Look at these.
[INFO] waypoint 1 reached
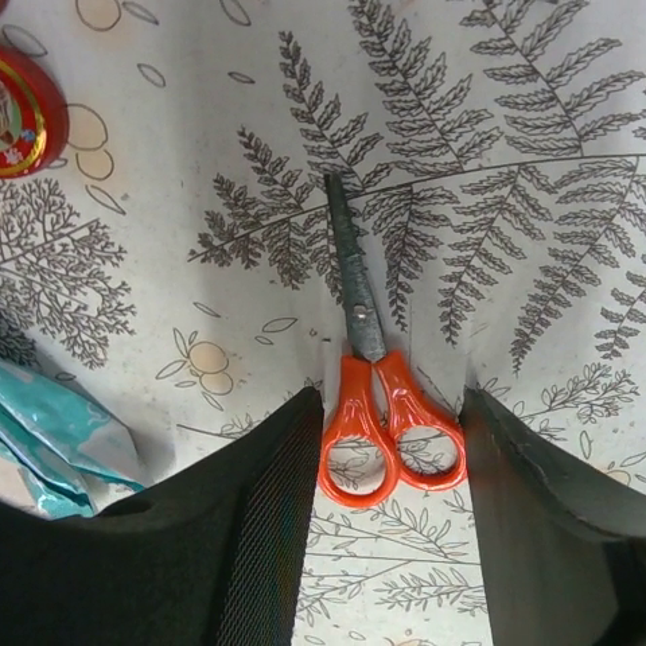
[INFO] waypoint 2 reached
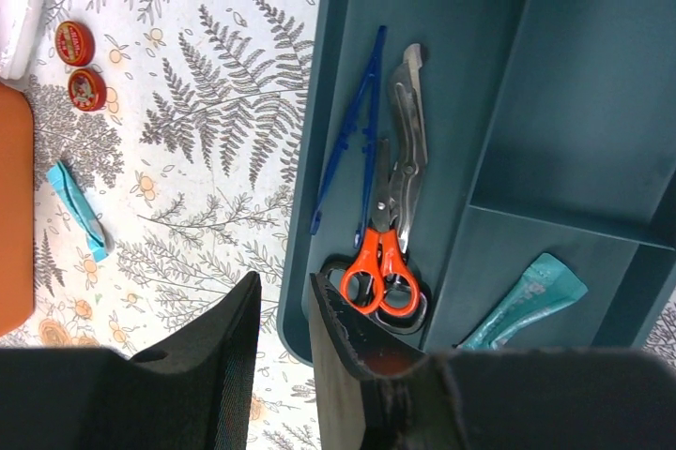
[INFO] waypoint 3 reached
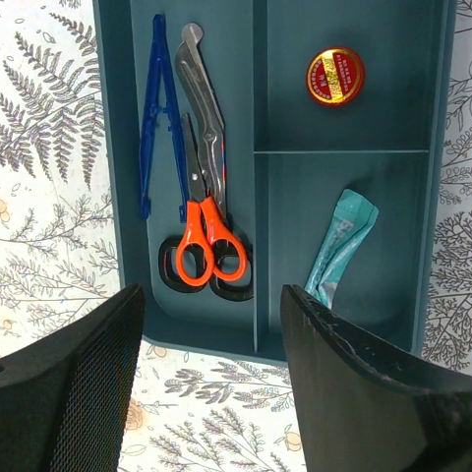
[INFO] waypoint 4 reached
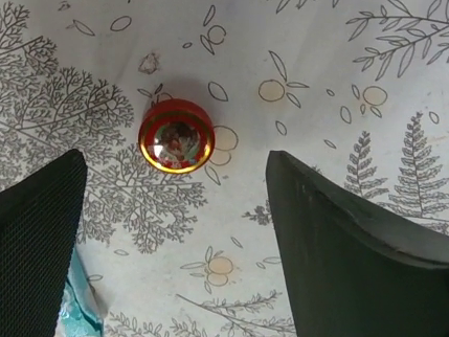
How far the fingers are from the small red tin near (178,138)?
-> 0.7 centimetres
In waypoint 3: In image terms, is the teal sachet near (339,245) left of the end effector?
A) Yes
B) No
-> B) No
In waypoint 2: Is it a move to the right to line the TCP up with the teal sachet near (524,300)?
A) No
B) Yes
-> B) Yes
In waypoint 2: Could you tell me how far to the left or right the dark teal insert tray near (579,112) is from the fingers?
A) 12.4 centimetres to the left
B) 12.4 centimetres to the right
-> B) 12.4 centimetres to the right
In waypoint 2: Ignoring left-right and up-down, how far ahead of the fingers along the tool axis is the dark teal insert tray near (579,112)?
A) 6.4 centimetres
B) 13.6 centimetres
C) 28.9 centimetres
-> A) 6.4 centimetres
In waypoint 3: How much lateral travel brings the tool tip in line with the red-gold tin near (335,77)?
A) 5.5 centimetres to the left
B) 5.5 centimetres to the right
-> B) 5.5 centimetres to the right
